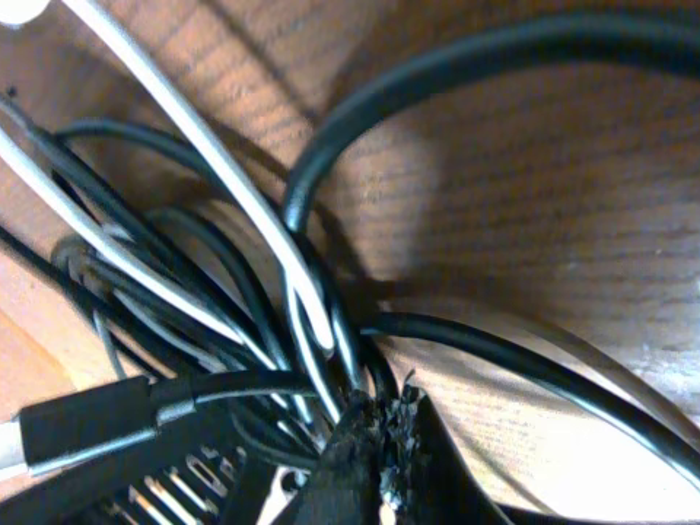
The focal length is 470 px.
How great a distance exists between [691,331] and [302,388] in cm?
8.1

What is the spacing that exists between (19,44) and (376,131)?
10.2 cm

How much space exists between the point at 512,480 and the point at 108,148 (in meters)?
0.135

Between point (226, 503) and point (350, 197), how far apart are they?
92 mm

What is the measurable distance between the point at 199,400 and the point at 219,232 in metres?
0.042

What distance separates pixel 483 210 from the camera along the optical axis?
2.67 inches

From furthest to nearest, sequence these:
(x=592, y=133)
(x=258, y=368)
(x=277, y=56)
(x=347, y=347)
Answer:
(x=258, y=368)
(x=347, y=347)
(x=277, y=56)
(x=592, y=133)

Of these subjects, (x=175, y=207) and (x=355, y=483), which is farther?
(x=175, y=207)

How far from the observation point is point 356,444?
75 mm

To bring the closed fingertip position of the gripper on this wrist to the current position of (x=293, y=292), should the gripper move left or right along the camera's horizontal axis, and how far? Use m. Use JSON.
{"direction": "left", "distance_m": 0.017}

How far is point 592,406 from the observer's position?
0.249 feet

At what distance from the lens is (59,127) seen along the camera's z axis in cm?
13.6

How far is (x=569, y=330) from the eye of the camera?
0.073 meters

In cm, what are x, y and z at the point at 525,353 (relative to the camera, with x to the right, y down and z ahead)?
(3.0, 1.6, 7.9)

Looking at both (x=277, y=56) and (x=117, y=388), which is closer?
(x=277, y=56)

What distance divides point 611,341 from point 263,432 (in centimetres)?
9.3

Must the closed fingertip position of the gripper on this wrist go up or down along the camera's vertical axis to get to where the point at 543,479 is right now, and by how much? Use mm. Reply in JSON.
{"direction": "down", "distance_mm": 17}

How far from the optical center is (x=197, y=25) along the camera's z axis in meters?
0.078

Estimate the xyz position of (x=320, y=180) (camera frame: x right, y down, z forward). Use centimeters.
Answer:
(-0.5, -1.4, 8.2)

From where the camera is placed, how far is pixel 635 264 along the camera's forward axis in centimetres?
5.9

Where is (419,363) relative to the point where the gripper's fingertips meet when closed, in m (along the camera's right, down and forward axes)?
(0.010, -0.011, 0.012)

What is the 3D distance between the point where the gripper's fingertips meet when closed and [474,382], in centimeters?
2.3

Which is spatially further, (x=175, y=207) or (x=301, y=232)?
(x=175, y=207)

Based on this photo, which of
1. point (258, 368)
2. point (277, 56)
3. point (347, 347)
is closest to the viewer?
point (277, 56)

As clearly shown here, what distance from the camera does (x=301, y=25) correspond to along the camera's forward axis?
6.5 cm

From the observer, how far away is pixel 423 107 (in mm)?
62

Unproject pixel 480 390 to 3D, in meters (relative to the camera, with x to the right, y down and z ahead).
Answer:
(0.028, 0.027, 0.100)
